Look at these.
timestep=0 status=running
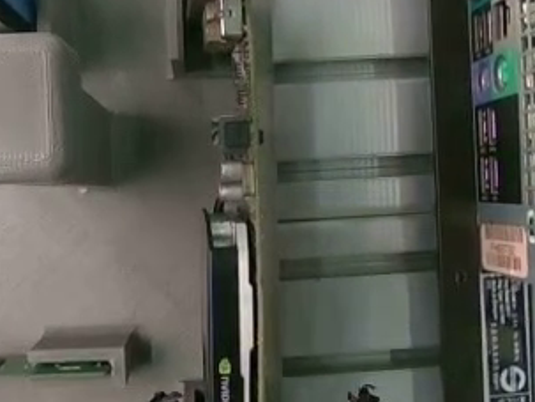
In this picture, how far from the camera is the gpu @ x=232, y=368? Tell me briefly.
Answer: Its depth is about 20.0cm.
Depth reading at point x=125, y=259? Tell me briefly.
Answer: It's about 27.3cm away.
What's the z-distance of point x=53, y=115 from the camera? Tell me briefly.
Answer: The depth is 13.3cm.
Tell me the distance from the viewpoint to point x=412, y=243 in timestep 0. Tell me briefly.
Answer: I'd estimate 28.7cm.
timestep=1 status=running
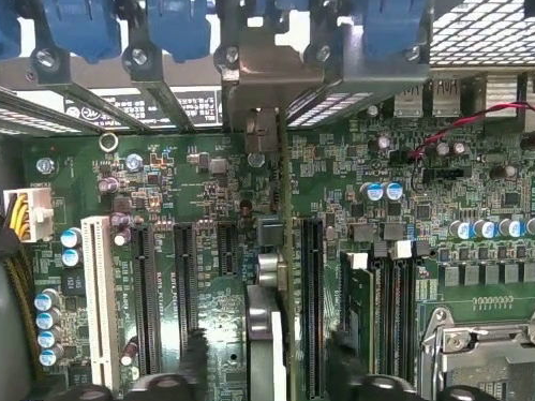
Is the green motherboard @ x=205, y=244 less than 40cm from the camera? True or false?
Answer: true
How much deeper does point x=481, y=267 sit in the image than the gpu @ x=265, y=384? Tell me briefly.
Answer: 7.9cm more distance.
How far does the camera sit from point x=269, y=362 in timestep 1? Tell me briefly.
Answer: Looks like 13.7cm.
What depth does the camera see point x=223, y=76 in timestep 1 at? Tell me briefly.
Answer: Roughly 9.7cm.
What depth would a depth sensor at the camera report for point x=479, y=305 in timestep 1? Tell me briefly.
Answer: It's about 22.0cm away.
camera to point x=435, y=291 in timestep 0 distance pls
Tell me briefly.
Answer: About 28.8cm.
